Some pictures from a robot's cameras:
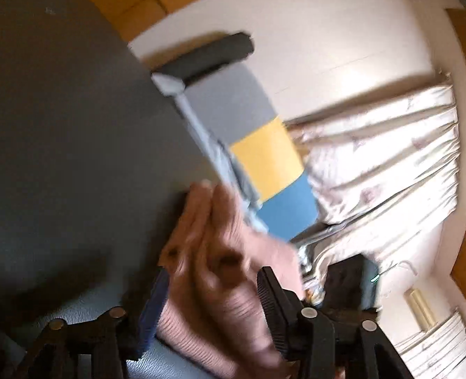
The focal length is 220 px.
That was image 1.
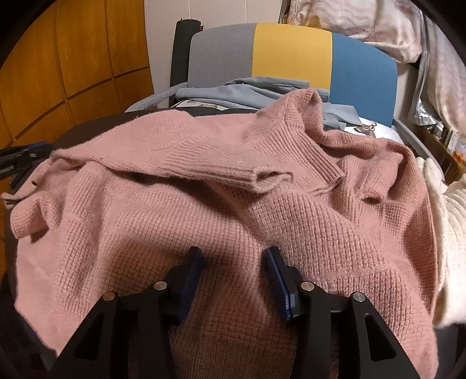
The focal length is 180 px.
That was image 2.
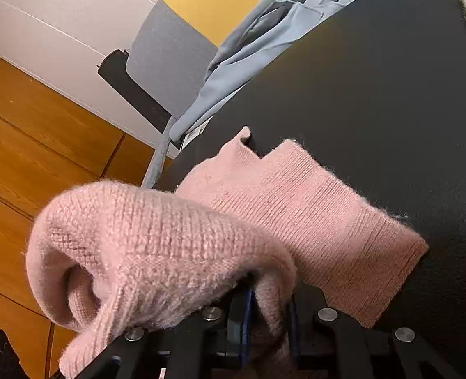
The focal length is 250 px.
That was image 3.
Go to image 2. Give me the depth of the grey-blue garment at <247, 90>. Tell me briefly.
Looks like 2 feet.
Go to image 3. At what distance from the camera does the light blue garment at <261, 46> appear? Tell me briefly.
Estimated at 2 feet.
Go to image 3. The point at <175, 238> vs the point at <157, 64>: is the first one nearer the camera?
yes
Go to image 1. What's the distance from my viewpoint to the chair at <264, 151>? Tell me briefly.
Approximately 4 feet.
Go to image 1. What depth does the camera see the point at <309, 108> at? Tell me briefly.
4 feet, roughly.
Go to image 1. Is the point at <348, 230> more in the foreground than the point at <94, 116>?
no
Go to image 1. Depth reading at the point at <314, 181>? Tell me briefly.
About 5 feet.
